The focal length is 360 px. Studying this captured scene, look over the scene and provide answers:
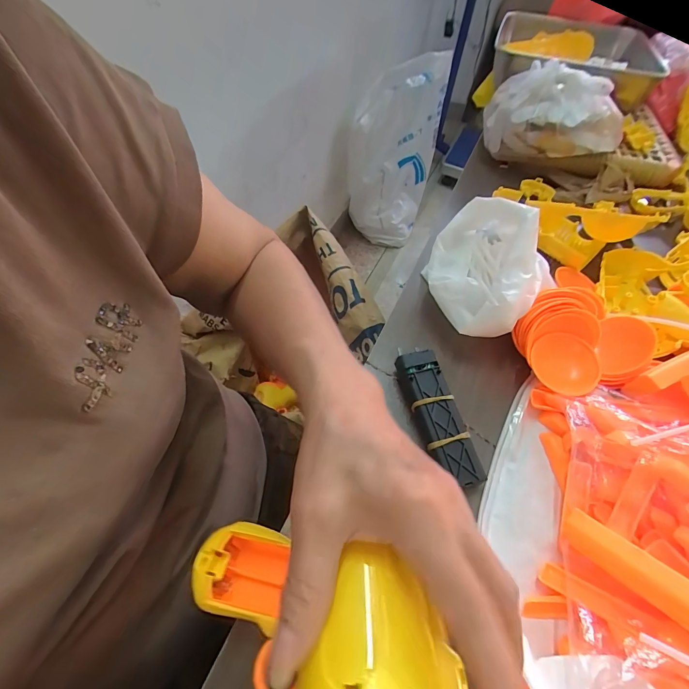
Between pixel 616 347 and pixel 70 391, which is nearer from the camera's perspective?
pixel 70 391

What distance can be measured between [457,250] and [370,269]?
1.024 m

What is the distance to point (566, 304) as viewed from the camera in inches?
11.85

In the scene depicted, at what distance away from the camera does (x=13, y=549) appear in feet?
0.481

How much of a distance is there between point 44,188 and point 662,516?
15.39 inches

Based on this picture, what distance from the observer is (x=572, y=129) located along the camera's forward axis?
17.75 inches

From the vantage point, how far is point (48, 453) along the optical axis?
0.157m

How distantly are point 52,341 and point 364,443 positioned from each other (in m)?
0.140

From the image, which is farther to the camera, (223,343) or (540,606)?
(223,343)

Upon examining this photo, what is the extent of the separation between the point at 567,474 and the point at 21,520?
32.3cm

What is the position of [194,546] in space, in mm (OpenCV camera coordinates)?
(-107, 144, 260)

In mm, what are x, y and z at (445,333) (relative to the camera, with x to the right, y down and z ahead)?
(96, -11, 348)

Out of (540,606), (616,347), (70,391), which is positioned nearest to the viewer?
(70,391)

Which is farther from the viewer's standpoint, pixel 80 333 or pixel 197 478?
pixel 197 478

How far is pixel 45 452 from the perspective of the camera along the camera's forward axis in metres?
0.157

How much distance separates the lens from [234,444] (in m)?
0.333

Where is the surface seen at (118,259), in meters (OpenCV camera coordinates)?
(-0.113, -0.043, 0.182)

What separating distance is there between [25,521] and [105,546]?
47 mm

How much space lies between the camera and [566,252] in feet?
1.289

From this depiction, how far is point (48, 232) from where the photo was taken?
0.522 feet

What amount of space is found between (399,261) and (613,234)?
3.395 feet

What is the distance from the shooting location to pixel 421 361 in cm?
30.0

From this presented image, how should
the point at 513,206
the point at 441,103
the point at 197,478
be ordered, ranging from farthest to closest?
the point at 441,103 > the point at 513,206 > the point at 197,478
